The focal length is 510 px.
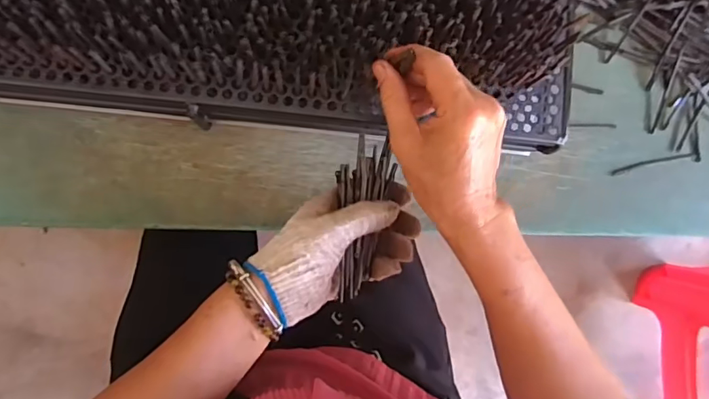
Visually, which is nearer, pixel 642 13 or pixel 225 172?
pixel 225 172

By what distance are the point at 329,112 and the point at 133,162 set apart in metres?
0.20

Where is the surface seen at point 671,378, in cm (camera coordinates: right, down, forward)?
(68.8, 38.9, 111.0)

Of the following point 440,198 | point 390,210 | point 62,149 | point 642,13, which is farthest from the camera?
point 642,13

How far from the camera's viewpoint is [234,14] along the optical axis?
0.38 metres

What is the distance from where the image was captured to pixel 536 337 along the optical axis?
347mm

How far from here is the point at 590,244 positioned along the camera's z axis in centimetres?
118.6

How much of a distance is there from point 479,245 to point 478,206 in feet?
0.09

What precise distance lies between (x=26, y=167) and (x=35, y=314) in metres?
0.70

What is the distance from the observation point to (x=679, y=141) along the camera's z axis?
0.55 m

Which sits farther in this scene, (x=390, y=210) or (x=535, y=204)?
(x=535, y=204)

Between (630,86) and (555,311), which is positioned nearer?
(555,311)

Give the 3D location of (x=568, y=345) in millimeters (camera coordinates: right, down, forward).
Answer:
(148, 101, 353)

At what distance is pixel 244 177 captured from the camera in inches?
18.74

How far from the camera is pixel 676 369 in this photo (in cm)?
109.5

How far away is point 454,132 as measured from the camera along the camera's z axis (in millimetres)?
309

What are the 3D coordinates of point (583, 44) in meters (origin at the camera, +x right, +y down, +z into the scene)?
(0.231, -0.157, 0.520)

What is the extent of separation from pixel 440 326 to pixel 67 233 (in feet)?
2.62

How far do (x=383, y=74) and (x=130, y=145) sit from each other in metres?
0.26

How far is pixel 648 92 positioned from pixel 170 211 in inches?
19.69

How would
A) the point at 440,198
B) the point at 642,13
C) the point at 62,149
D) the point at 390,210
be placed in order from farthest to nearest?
the point at 642,13
the point at 62,149
the point at 390,210
the point at 440,198

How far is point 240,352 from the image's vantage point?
14.30 inches

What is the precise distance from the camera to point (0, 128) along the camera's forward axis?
44.6 cm
